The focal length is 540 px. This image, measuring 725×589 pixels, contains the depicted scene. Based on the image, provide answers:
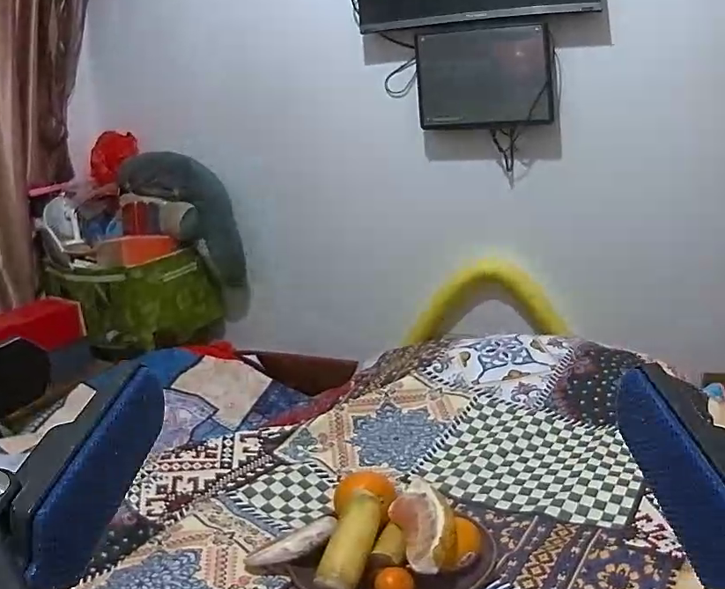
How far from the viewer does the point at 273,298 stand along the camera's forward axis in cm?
199.1

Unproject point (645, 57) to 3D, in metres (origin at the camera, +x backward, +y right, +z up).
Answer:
(-1.266, 0.790, 0.640)

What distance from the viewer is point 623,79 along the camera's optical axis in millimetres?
1312

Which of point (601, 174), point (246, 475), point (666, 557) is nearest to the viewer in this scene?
point (666, 557)

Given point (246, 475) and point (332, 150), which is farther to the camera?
point (332, 150)

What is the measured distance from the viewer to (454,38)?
1393 millimetres

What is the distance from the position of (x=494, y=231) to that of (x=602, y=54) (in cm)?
62.2

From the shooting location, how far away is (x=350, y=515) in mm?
471

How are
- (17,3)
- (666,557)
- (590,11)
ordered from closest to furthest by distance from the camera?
(666,557), (590,11), (17,3)

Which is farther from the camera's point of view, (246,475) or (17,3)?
(17,3)

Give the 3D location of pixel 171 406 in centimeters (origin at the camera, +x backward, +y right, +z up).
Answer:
(-113.9, -41.9, -25.5)

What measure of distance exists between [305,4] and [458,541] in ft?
5.47

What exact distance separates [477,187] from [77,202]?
149.4cm

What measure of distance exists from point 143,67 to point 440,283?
1.45 metres

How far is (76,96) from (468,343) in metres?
2.04

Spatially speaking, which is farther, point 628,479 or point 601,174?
point 601,174

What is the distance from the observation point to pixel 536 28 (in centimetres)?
129.6

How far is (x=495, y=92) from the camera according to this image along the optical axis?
4.589ft

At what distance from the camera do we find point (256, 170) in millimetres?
1858

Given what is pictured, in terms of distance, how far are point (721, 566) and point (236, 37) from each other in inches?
78.15

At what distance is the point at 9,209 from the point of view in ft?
5.50

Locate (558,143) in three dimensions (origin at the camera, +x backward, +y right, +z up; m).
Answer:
(-1.446, 0.560, 0.424)

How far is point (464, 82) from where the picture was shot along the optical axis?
1.42 metres
